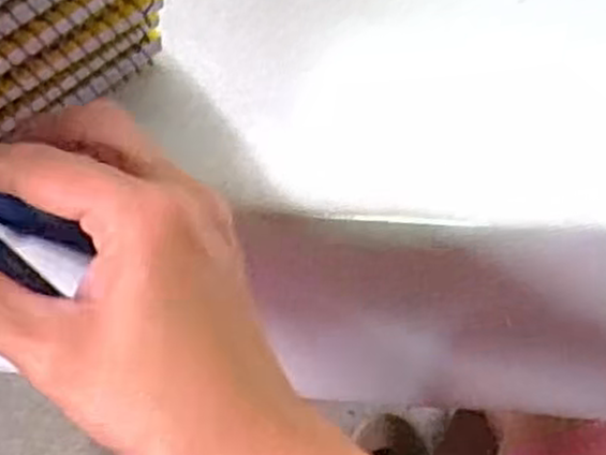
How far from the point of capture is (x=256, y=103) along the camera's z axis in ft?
1.052

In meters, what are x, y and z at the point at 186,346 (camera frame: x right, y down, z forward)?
(-0.030, 0.031, 0.214)

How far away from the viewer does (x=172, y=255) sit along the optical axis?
214mm

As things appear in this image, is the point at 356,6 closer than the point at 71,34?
No

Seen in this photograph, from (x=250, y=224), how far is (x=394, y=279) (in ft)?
0.225

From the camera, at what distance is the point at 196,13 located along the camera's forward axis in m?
0.332

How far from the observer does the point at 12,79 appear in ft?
0.888

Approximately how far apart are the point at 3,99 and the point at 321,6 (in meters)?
0.135

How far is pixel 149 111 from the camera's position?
0.310 meters

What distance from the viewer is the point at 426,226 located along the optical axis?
31.3cm

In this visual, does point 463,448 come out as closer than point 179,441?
No

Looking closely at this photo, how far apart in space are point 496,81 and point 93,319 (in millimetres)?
198

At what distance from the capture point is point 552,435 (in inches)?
19.70

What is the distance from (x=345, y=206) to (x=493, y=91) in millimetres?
81

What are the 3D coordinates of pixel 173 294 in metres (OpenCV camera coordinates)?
(-0.034, 0.017, 0.214)

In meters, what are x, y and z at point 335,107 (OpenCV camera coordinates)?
(0.012, -0.047, 0.325)

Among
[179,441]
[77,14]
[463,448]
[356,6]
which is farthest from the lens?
[463,448]

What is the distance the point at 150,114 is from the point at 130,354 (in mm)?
124

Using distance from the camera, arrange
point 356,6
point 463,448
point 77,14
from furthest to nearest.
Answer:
1. point 463,448
2. point 356,6
3. point 77,14

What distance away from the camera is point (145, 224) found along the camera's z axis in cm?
21.3

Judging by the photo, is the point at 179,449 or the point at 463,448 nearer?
the point at 179,449

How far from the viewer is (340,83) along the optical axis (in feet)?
1.077

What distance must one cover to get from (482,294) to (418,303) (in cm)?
2.6
